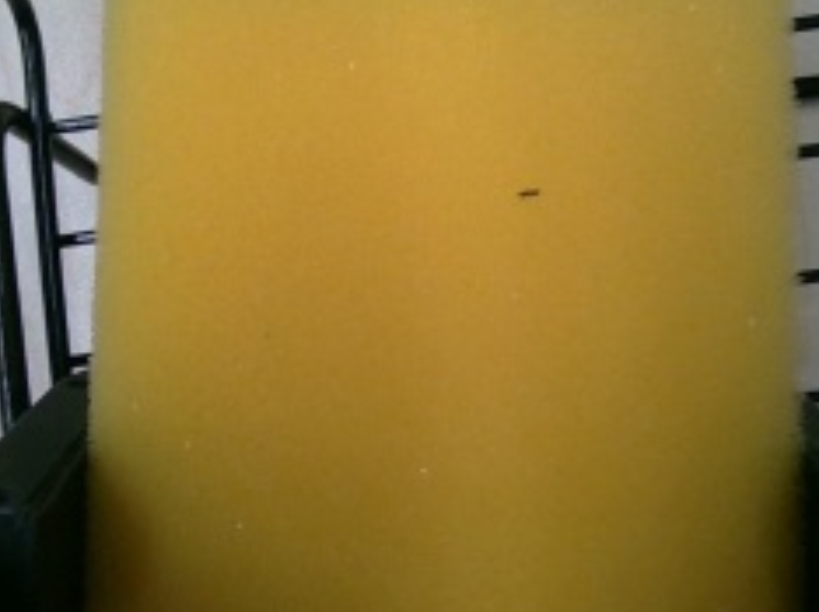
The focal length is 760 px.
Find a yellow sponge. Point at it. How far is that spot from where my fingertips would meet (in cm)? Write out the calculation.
Where the fingertips would meet: pixel (398, 393), depth: about 11.2 cm
Yellow sponge: pixel (446, 351), depth: about 6.2 cm
Ahead = object depth - fingertip depth = 6.2 - 11.2 = -5.0 cm
Right of the fingertips: about 0.0 cm
Down from the fingertips: about -0.6 cm
Total distance = sqrt(ahead^2 + right^2 + down^2) = sqrt((-5.0)^2 + 0.0^2 + (-0.6)^2) = 5.0 cm
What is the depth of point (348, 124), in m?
0.063
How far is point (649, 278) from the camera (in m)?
0.062
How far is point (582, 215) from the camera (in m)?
0.062
